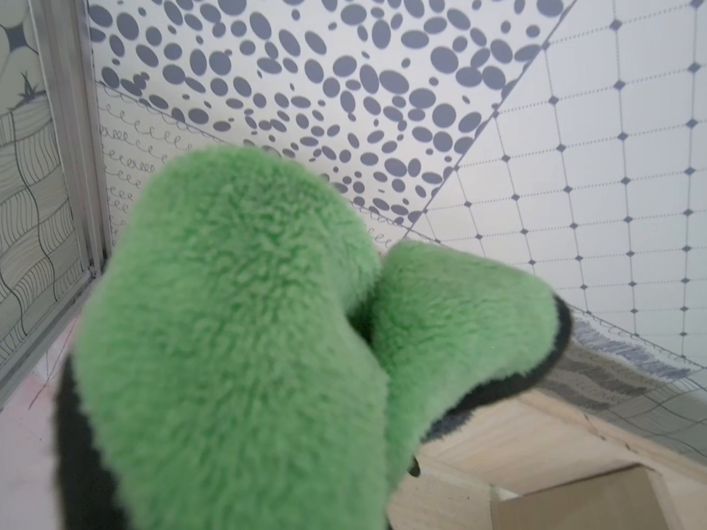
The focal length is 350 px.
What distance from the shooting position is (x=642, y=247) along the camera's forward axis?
15.82 inches

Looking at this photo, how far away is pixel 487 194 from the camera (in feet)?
1.255

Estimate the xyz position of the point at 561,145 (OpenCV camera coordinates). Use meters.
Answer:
(0.186, -0.103, 0.342)

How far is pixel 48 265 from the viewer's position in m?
0.428

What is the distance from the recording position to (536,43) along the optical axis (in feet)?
0.953

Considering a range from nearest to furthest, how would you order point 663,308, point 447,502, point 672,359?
1. point 447,502
2. point 663,308
3. point 672,359

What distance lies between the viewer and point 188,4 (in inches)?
11.34

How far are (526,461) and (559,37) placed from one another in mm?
286

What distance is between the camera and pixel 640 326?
18.70 inches

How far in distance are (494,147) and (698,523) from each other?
0.280 meters

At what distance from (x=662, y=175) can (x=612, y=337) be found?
0.222 meters

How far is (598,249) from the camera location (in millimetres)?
409

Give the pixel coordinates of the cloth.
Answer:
(250,354)

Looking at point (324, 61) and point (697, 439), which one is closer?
point (324, 61)

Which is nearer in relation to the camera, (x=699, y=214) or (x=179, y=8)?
(x=179, y=8)

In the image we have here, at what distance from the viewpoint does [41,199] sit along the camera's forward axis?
37.0 centimetres

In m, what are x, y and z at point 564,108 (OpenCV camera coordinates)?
(0.177, -0.126, 0.321)

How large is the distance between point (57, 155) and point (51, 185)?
36 mm
